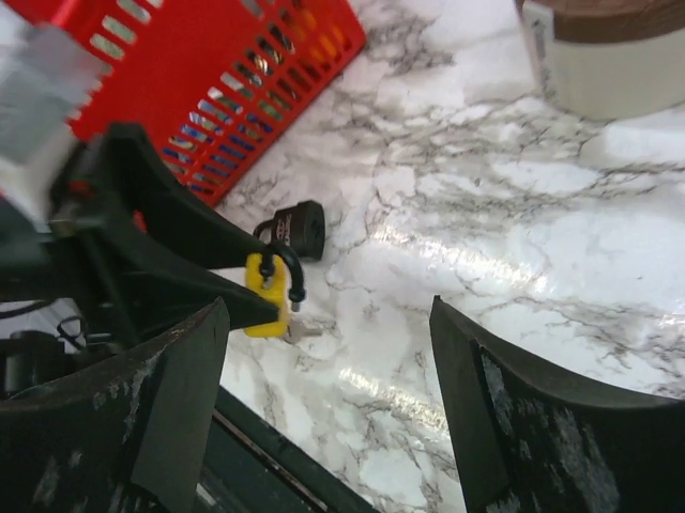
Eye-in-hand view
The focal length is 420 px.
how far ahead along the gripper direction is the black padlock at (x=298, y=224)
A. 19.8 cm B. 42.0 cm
A
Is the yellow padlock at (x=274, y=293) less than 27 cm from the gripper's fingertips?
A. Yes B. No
A
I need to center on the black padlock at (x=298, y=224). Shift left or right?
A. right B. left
B
